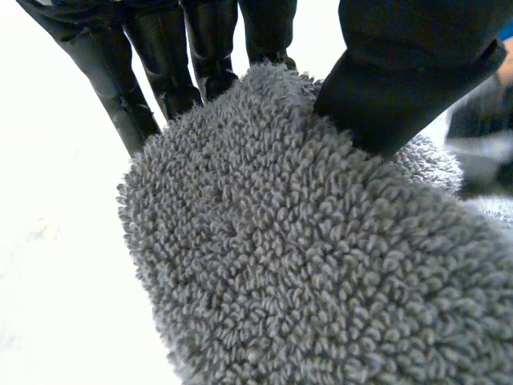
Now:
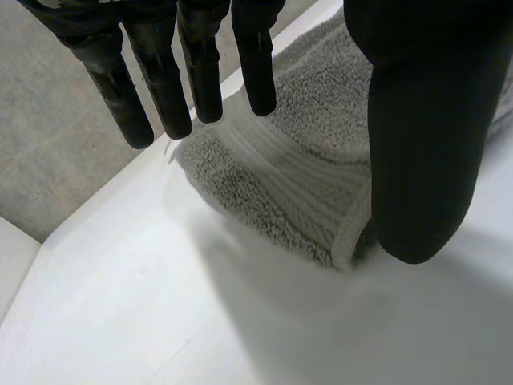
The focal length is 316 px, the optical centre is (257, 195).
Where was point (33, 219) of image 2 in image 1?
out of view
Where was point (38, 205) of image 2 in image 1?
out of view
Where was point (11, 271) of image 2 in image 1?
out of view
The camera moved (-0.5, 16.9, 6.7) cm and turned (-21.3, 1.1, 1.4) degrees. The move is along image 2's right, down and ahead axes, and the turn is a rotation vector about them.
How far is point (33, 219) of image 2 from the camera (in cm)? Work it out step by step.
Match in image 1: out of view, so can't triangulate
Depth by eye ≈ 58.8 cm
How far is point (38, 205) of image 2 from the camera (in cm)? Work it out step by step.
Match in image 1: out of view, so can't triangulate
Depth by eye ≈ 58.6 cm
